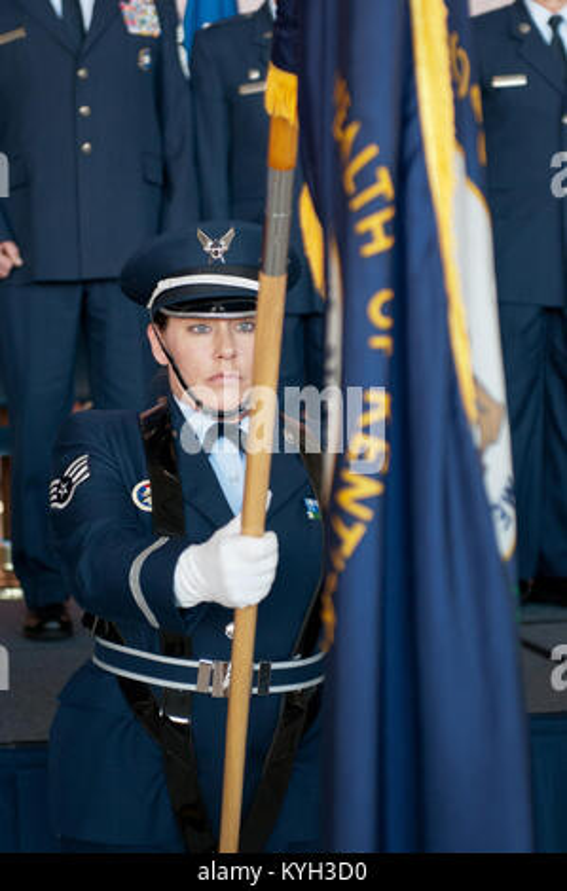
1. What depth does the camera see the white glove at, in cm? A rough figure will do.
213 centimeters.
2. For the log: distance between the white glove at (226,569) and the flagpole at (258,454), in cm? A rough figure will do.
15 centimeters.
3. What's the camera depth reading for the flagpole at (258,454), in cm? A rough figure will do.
210 centimeters.
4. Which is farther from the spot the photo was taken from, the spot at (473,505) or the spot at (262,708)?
The spot at (262,708).
